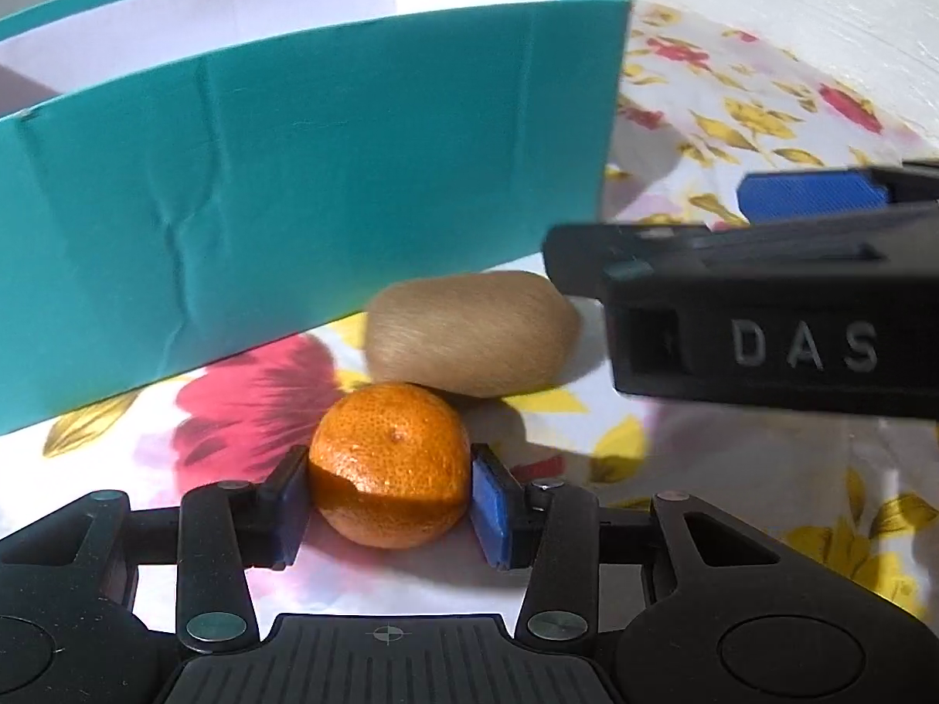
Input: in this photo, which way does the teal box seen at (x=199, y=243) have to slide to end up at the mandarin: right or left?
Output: right
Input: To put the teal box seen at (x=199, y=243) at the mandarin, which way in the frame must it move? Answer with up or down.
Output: down
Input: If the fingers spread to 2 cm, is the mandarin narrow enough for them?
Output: no
